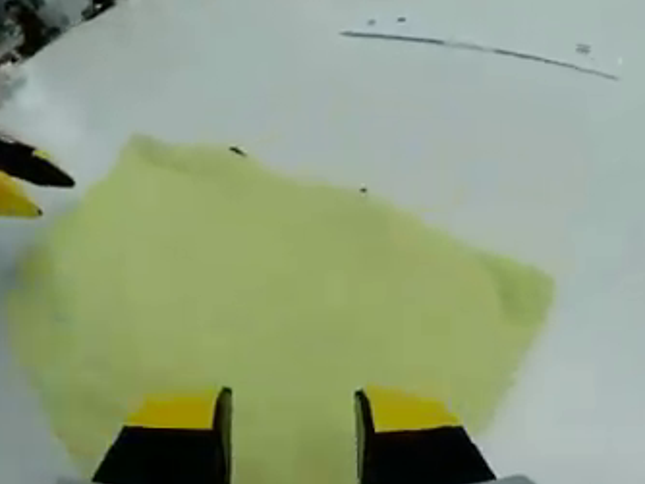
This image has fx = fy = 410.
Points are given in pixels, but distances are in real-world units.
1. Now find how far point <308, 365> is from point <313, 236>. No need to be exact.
8 cm
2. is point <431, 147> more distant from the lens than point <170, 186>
No
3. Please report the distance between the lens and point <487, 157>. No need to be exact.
24 cm
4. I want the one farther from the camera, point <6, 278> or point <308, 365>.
Point <6, 278>
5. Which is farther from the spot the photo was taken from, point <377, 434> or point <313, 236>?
Point <313, 236>
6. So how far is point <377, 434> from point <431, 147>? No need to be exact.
21 cm
